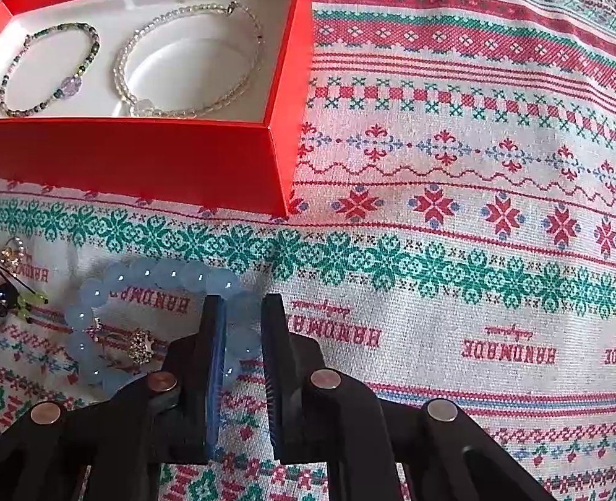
Camera-to-point at [335, 178] range?
Approximately 14.8 centimetres.
Are the camera and the point at [177, 387] less than 6 centimetres apart? Return a boolean.
False
For this image, determine the depth of the point at [213, 319].
Approximately 10.1 centimetres.
Could you estimate how far the point at [299, 76] is from the camera?
Approximately 12.7 centimetres.
